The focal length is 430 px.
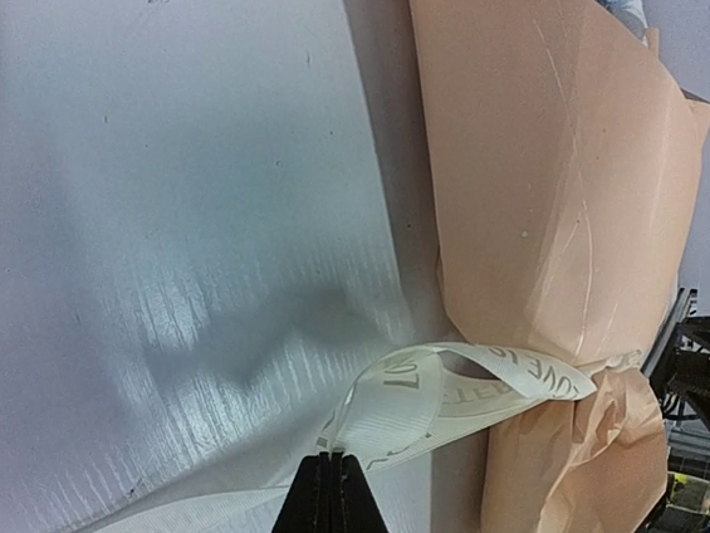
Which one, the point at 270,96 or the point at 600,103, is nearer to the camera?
the point at 600,103

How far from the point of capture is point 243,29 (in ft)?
0.40

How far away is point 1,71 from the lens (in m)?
0.08

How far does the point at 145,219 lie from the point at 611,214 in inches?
5.71

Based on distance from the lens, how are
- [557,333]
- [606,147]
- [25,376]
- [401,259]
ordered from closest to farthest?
[25,376] → [606,147] → [557,333] → [401,259]

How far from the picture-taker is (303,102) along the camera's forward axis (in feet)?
0.46

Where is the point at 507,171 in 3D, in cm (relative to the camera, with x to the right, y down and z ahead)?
(5.0, -3.0, 13.1)

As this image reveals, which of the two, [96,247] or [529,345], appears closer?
[96,247]

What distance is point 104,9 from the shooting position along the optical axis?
94mm

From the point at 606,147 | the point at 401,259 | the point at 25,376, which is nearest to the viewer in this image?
the point at 25,376

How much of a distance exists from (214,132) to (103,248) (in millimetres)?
48

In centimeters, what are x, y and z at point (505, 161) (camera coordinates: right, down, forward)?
(4.9, -3.3, 13.0)

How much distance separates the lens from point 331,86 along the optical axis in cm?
14.5

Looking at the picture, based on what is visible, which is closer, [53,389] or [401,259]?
[53,389]

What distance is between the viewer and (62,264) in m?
0.10

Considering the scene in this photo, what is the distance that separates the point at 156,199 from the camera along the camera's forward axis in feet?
0.37

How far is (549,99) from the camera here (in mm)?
115

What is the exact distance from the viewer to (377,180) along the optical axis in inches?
6.34

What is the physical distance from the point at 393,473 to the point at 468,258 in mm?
101

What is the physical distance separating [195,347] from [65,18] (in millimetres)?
106

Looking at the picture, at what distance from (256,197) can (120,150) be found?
0.04 metres

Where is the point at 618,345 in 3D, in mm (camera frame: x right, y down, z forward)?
(113, 34, 158)

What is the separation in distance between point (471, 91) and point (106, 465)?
0.539 feet
